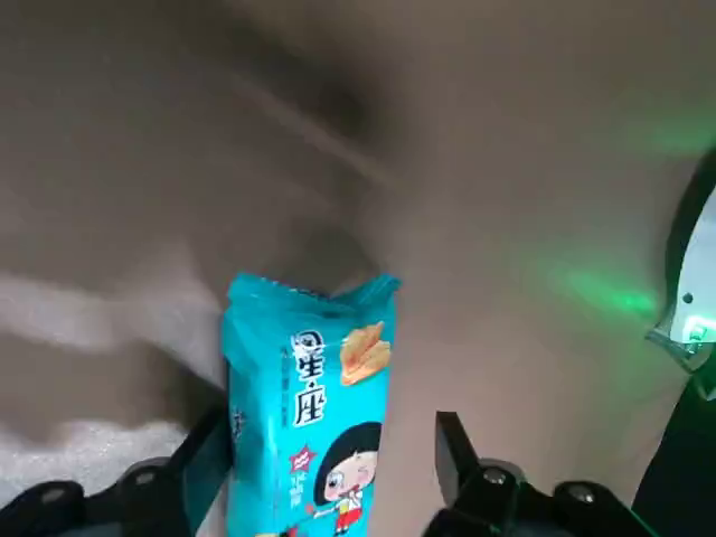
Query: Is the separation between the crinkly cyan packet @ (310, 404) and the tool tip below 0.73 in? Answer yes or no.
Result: No.
